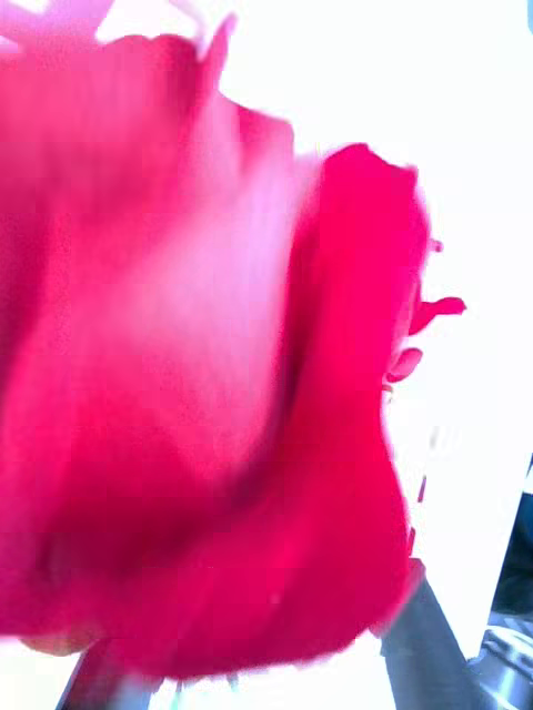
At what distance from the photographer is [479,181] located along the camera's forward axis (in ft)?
1.03

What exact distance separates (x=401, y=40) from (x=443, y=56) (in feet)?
0.14

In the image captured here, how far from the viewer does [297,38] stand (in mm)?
199

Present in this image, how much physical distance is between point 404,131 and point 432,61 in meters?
0.05

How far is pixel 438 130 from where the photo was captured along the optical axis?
0.27 metres

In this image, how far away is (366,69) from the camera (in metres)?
0.23

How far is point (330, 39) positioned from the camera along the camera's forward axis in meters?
0.21

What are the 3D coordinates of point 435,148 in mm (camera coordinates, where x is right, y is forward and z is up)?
(111, 276, 133)

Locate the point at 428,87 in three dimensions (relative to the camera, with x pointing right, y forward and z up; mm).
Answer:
(101, 262, 164)

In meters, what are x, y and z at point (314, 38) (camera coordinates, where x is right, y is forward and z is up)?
(0.026, 0.205, 0.151)

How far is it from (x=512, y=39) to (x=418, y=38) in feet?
0.38

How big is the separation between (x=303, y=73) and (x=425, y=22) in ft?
0.34

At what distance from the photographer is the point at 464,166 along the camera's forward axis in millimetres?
300

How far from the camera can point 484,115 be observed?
304mm

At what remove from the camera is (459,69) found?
0.906 feet

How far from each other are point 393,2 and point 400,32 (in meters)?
0.01

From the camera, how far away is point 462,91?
284mm
